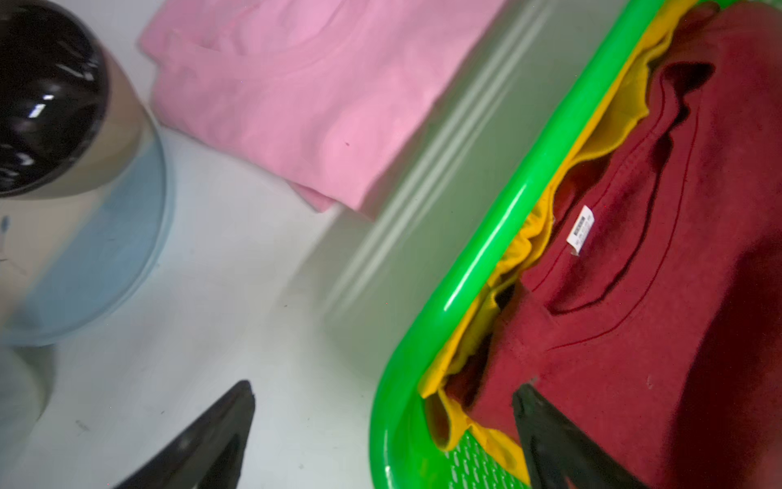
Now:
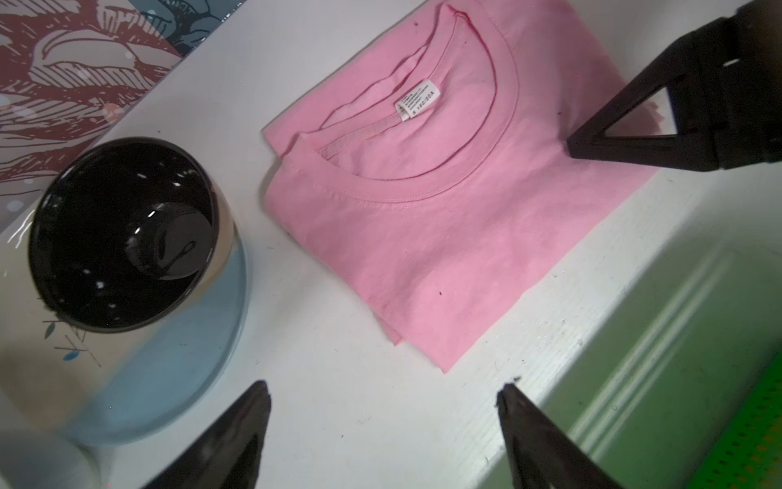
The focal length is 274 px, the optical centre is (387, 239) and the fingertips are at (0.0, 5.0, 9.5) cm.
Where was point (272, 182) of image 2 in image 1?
[157, 87]
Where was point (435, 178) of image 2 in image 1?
[321, 40]
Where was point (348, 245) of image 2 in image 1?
[249, 125]
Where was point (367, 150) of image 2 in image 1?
[245, 27]
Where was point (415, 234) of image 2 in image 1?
[312, 98]
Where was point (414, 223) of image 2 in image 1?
[309, 87]
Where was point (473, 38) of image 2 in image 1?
out of view
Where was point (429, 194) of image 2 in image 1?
[318, 57]
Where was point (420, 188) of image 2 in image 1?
[309, 53]
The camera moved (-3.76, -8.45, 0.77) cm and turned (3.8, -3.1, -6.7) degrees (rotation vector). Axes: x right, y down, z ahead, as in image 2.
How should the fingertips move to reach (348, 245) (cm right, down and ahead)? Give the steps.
Same point in image 1: (249, 125)
Lens distortion: small
Without the rotation = (249, 125) rotated by (-3.8, 3.1, 6.7) degrees = (283, 135)
Shift in y = 135 - 245 = -110 px
Pixels from centre = 135 - 239 = -104 px
Depth = (focal length * move down - pixels from centre * move ahead) / shift = (274 * (-8.45) - (-104) * 0.77) / (-110) = (-2315.3 - (-80.08)) / (-110) = -2235.22 / (-110) = 20.3 cm
Right of the camera = (x - centre x) * depth / focal length = (348 - 387) * 20.3 / 274 = -2.9 cm
Down from the camera = (y - centre y) * depth / focal length = (245 - 239) * 20.3 / 274 = 0.4 cm
From the fingertips = (right, down, depth) - fingertips = (-2.9, 0.4, 20.3) - (0.0, 5.0, 9.5) = (-2.9, -4.6, 10.8) cm
Would the fingertips close on that exact spot? no
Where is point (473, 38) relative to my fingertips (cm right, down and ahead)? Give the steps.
Same point in image 1: out of view, so can't triangulate
Depth by eye ~ 23.7 cm
Right of the camera ~ 7.5 cm
Down from the camera ~ -16.3 cm
From the fingertips = (right, down, depth) - fingertips = (7.5, -16.3, 23.7) - (0.0, 5.0, 9.5) = (7.5, -21.3, 14.2) cm
Would the fingertips close on that exact spot? no
